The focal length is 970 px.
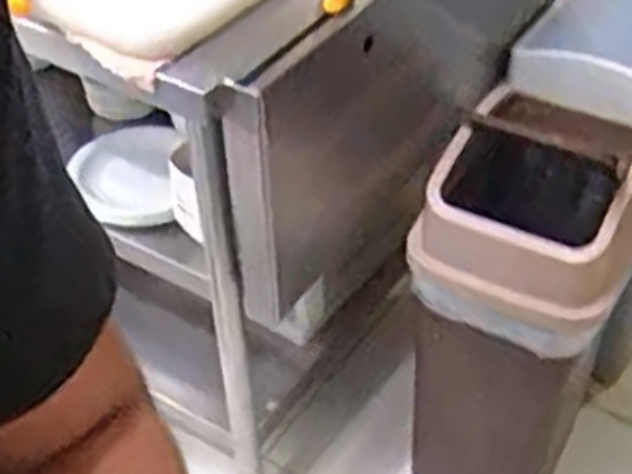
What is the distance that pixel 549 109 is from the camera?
1.311m

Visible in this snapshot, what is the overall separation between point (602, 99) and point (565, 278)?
275mm

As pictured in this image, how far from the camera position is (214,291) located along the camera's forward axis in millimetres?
1222

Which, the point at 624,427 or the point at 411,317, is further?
the point at 624,427

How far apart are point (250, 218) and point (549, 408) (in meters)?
0.539

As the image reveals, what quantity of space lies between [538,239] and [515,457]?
39.9cm

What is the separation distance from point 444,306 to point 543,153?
0.806 feet

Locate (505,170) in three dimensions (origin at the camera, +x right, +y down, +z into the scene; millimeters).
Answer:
(230, -81, 1174)

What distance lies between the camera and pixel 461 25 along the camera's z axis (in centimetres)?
150.2

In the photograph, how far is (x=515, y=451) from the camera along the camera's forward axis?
1376mm

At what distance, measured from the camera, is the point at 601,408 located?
1.677 meters

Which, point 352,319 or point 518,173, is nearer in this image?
point 518,173

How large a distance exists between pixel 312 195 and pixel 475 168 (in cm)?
32.8

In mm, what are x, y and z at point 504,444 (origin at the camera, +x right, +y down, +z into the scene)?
(272, 301, 1385)

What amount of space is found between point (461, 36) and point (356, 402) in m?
0.588

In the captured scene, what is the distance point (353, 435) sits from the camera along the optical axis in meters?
1.494

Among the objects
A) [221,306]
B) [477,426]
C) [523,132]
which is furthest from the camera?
[477,426]

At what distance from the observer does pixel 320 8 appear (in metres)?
1.052

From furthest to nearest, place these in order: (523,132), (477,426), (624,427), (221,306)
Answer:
(624,427), (477,426), (221,306), (523,132)

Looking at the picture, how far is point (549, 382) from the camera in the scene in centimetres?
132.0

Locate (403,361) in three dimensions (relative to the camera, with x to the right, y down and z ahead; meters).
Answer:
(0.132, 0.187, 1.449)

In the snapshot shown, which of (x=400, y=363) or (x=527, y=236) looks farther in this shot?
(x=400, y=363)

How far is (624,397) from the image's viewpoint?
5.360 feet
